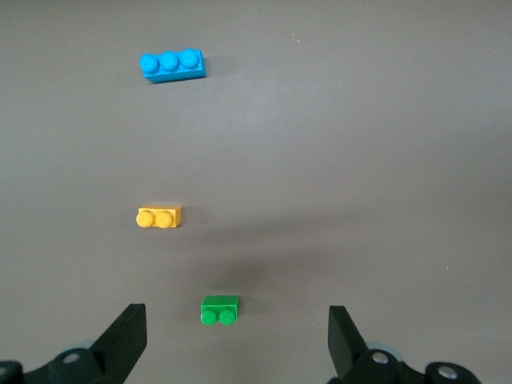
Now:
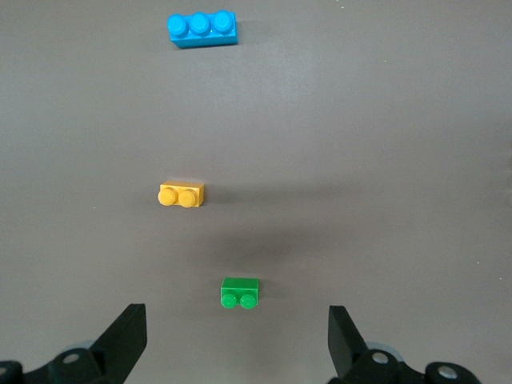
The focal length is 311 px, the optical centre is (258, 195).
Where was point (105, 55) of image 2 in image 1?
[85, 92]
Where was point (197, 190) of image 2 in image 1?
[173, 211]
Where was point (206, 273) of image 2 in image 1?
[187, 292]
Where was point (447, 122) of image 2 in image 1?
[402, 136]
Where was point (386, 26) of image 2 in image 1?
[337, 54]
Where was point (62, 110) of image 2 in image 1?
[46, 143]
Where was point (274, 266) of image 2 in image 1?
[252, 282]
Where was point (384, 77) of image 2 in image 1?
[340, 99]
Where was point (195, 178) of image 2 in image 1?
[172, 200]
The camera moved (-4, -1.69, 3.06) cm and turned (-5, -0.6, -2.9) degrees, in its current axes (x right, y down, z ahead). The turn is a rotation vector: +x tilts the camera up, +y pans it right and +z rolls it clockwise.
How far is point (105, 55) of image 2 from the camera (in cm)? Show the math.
In image 1: (85, 92)
Lens distortion: small
With the camera's turn undone = (85, 92) rotated by (5, 0.6, 2.9) degrees = (90, 53)
Shift in x = 90 - 105 = -15 px
Pixels from centre = 90 - 258 = -168 px
Depth = (focal length * move right - pixels from centre * move ahead) / shift = (311 * (-4) - (-168) * 3.06) / (-15) = (-1244 - (-514.08)) / (-15) = -729.92 / (-15) = 48.7 cm
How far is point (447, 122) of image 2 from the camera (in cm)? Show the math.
In image 1: (402, 136)
Lens distortion: small
With the camera's turn undone = (402, 136) rotated by (5, 0.6, 2.9) degrees = (412, 115)
Shift in x = 412 - 447 = -35 px
Pixels from centre = 412 - 258 = 154 px
Depth = (focal length * move right - pixels from centre * move ahead) / shift = (311 * (-4) - 154 * 3.06) / (-35) = (-1244 - 471.24) / (-35) = -1715.24 / (-35) = 49.0 cm
